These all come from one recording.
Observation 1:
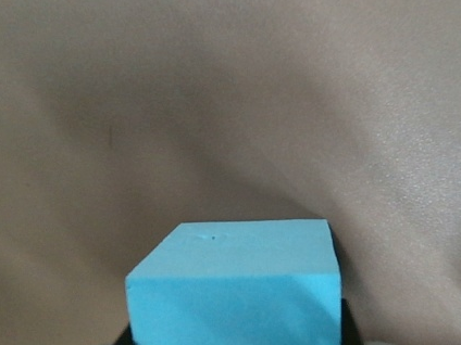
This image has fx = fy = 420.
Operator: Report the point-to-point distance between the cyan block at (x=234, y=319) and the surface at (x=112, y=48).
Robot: Close to 11.8 cm.
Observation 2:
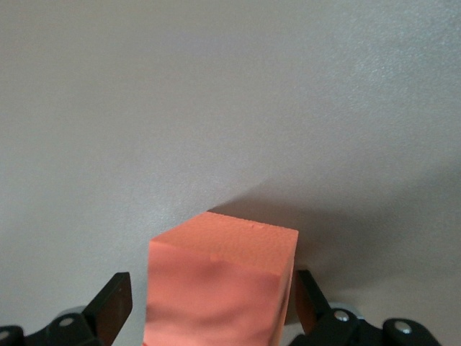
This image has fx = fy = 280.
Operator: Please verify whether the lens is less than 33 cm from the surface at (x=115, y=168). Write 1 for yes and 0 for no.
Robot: 1
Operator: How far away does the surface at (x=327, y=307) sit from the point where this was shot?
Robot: Its depth is about 11.3 cm.
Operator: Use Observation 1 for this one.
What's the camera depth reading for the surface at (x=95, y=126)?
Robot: It's 18.1 cm away.
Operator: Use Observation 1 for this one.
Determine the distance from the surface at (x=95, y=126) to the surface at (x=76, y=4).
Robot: About 5.0 cm, straight-line.
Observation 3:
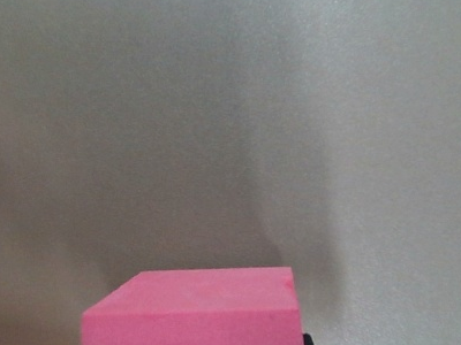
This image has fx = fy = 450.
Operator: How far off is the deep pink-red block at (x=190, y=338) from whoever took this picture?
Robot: 10.8 cm, roughly.
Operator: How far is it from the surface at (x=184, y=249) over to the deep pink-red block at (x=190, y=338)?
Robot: About 8.0 cm apart.
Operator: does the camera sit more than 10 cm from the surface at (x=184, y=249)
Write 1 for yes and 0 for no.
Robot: 1
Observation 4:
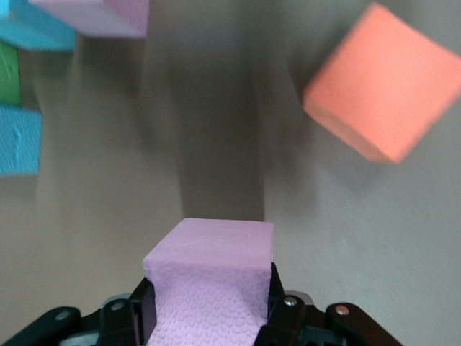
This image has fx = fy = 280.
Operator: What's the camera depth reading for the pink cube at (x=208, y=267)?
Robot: 12.2 cm or so.
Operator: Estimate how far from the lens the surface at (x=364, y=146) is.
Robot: Somewhere near 17.4 cm.
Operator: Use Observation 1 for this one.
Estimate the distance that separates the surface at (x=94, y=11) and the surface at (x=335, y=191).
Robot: Best guess: 12.2 cm.
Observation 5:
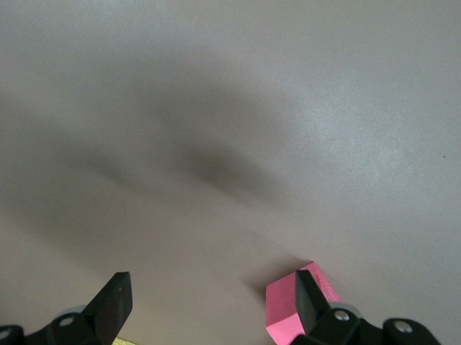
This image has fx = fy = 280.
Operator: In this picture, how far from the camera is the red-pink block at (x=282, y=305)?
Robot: Estimated at 25.6 cm.
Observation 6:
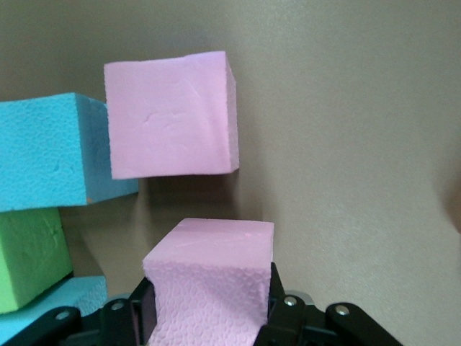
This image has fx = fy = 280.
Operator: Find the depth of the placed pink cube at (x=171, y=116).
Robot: About 13.7 cm from the camera.
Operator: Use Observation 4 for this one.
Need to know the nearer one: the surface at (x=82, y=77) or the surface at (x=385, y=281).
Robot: The surface at (x=385, y=281) is nearer the lens.
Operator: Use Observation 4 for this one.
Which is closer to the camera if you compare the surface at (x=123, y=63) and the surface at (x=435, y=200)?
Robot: The closer one is the surface at (x=435, y=200).
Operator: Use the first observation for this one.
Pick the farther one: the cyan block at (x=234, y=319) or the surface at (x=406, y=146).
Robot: I'd go with the surface at (x=406, y=146).
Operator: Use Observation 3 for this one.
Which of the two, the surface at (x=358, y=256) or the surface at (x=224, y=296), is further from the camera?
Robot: It's the surface at (x=358, y=256).
